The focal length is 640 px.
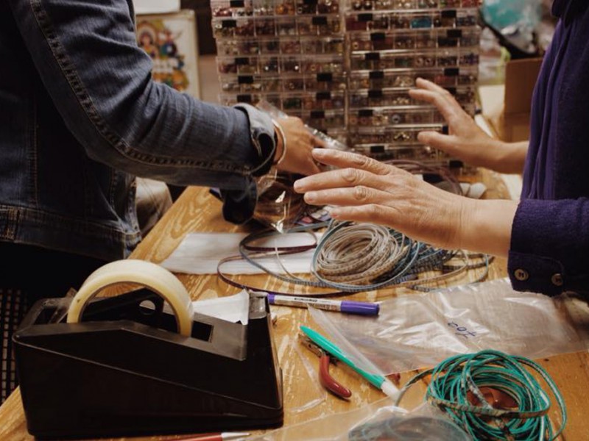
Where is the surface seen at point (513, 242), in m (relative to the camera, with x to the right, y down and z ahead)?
(0.28, 0.03, 0.80)

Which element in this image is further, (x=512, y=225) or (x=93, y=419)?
(x=512, y=225)

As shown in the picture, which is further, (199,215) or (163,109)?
(199,215)

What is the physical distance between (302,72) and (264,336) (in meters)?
0.95

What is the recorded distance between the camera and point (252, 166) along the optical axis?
1.17 metres

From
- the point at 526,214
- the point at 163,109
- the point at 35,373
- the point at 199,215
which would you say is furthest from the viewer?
the point at 199,215

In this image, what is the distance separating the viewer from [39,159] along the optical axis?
1012 mm

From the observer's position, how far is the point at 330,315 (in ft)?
3.04

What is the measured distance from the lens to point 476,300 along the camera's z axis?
3.17 ft

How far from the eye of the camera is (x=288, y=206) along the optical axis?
130 cm

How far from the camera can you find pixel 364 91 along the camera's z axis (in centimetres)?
156

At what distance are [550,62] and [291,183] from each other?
1.80 feet

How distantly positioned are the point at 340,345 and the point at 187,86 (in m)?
1.81

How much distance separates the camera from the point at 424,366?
0.80 meters

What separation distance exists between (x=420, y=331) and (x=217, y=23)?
0.95 m

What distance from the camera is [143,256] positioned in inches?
47.4

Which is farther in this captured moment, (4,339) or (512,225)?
(4,339)

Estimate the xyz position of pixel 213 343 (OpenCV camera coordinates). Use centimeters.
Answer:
(-9, 14, 70)

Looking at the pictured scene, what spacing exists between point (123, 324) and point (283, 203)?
66cm

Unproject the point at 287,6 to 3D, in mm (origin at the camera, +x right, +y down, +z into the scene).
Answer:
(-16, -500, 1482)

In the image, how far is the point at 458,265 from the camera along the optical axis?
3.59 feet

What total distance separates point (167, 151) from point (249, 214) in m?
0.29

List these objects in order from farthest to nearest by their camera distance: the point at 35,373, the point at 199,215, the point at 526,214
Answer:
the point at 199,215 → the point at 526,214 → the point at 35,373
